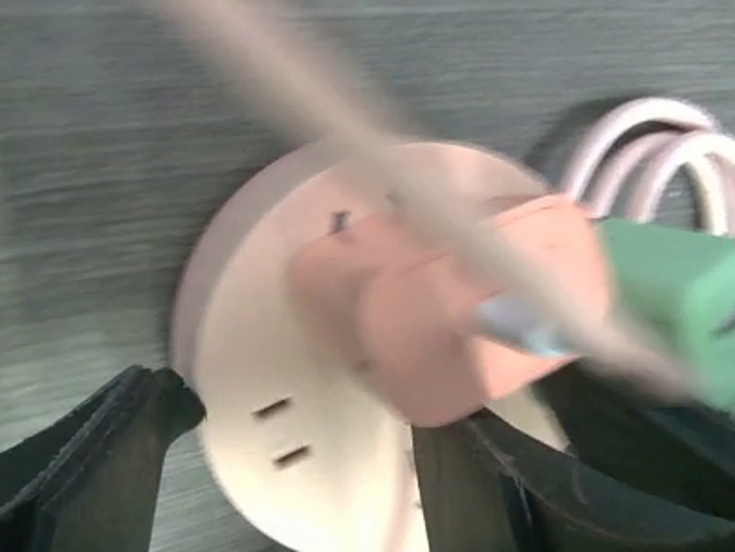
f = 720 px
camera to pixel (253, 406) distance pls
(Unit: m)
Depth: 0.143m.
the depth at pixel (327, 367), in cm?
Close to 14.6cm.
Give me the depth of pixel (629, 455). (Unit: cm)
Depth: 13.7cm.
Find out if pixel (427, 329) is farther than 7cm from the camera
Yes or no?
yes
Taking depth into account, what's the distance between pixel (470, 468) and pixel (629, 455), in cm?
4.9cm or so.
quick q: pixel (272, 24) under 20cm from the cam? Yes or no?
yes
